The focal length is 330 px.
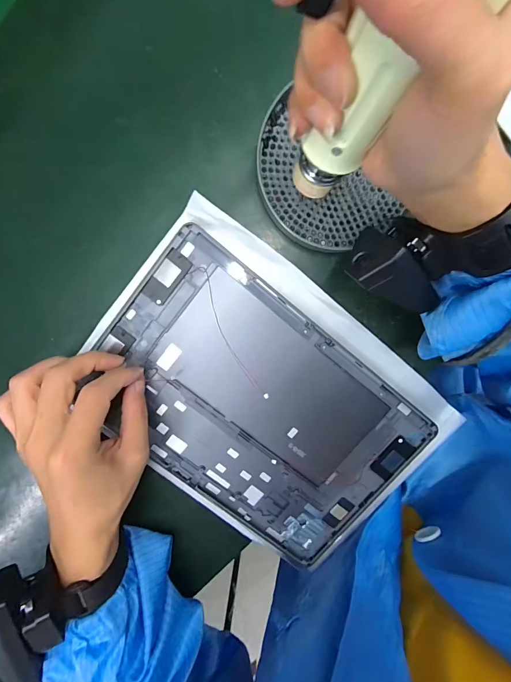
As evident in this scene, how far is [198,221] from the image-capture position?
241 mm

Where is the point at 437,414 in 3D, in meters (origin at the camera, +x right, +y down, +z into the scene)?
(0.154, 0.062, 0.277)

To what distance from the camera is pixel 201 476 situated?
0.27m

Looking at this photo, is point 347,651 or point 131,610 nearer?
point 347,651

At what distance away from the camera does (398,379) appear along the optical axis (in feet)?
0.86

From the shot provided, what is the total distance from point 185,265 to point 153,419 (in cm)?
12.4

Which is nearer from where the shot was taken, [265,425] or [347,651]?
[347,651]

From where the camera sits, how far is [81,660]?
220 millimetres

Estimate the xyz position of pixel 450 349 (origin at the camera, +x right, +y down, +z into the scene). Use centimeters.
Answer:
(12.6, 0.5, 21.4)

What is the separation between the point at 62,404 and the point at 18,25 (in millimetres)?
249

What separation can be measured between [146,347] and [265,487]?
0.498 ft

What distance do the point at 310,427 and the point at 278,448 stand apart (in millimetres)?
31

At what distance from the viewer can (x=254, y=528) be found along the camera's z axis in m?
0.28

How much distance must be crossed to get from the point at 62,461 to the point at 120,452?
0.04 metres

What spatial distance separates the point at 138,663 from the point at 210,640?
0.375 feet

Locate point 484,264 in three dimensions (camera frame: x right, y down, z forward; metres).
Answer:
(0.121, -0.040, 0.176)

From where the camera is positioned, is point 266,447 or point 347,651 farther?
point 266,447

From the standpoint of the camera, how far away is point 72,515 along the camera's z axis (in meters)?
0.20

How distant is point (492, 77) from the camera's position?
0.303 ft

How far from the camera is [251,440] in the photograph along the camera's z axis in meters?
0.27

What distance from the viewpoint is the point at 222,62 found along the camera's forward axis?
0.23 m
